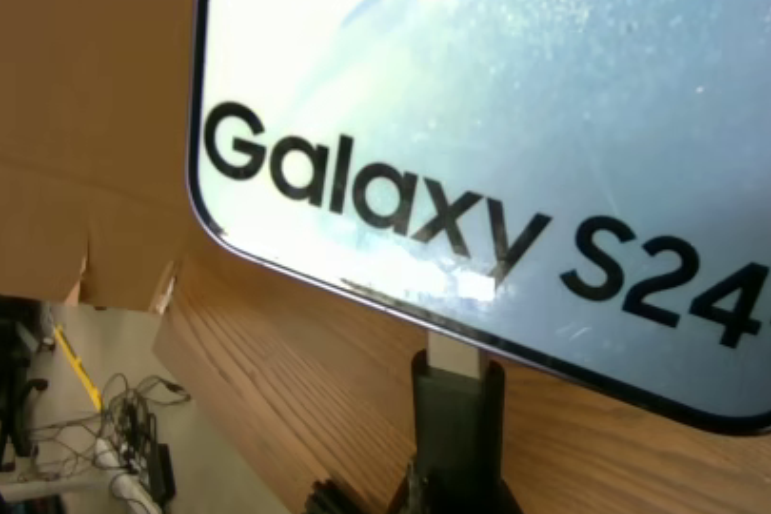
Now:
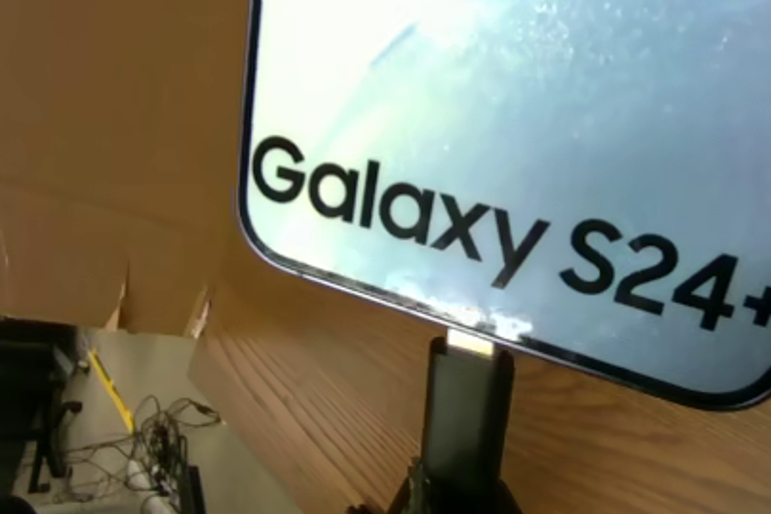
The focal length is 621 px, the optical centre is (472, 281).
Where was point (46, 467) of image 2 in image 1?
[11, 446]
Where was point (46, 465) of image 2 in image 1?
[11, 444]
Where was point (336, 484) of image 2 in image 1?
[303, 460]
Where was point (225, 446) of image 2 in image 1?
[194, 424]
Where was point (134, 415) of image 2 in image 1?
[101, 394]
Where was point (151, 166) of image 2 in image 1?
[112, 136]
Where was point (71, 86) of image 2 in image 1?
[25, 50]
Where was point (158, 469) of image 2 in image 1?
[127, 447]
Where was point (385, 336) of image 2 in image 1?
[352, 311]
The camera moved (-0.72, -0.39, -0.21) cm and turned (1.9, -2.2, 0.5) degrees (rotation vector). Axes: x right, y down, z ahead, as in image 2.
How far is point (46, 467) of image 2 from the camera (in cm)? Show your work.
Match in image 1: (11, 446)
Lens distortion: small
With the camera's turn undone = (11, 446) rotated by (-1.9, 2.2, -0.5) degrees = (44, 467)
Shift in x = 44 - 46 = -2 px, too small to triangulate
Estimated depth ≈ 338.6 cm
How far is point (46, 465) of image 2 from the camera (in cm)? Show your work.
Match in image 1: (11, 444)
Lens distortion: small
With the camera's turn undone = (11, 444) rotated by (-1.9, 2.2, -0.5) degrees = (44, 465)
Shift in x = 44 - 46 = -2 px, too small to triangulate
Estimated depth ≈ 338.6 cm
